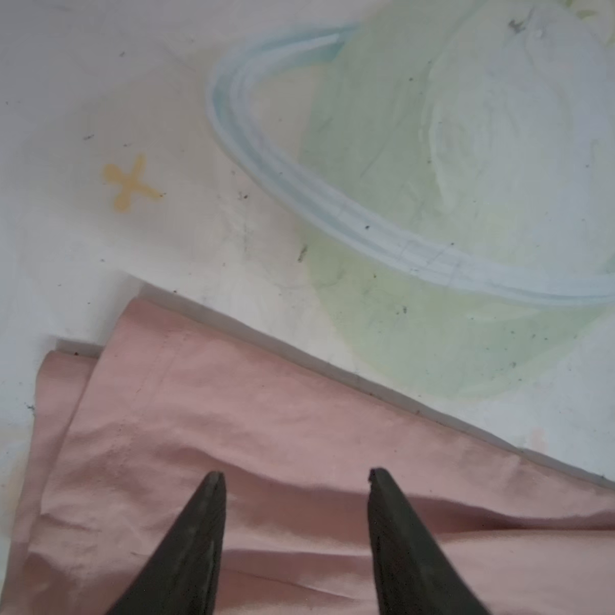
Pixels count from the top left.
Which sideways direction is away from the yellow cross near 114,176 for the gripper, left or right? right
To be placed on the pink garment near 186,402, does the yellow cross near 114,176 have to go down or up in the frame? down
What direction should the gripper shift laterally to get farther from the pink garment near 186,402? right
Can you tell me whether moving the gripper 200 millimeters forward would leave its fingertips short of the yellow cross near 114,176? no
